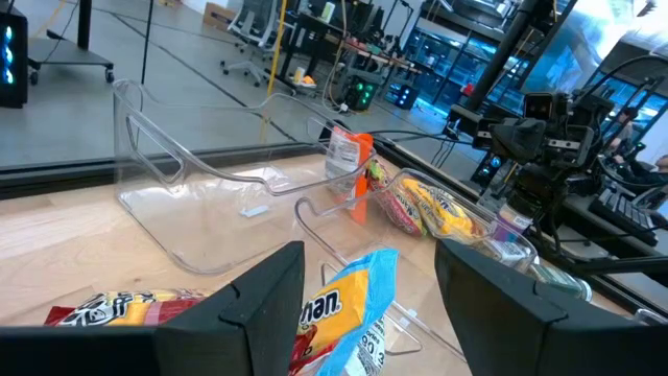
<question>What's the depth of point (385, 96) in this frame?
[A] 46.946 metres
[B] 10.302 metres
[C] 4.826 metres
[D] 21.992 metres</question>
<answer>C</answer>
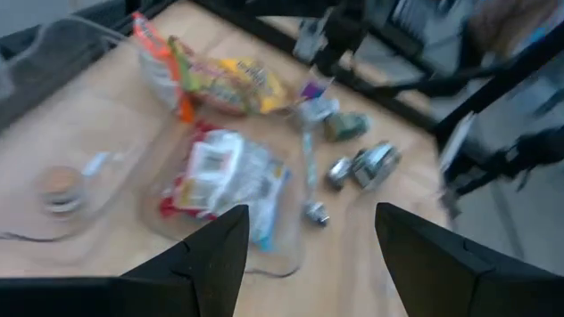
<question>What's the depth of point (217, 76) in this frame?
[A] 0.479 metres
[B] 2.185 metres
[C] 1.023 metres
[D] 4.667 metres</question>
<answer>A</answer>
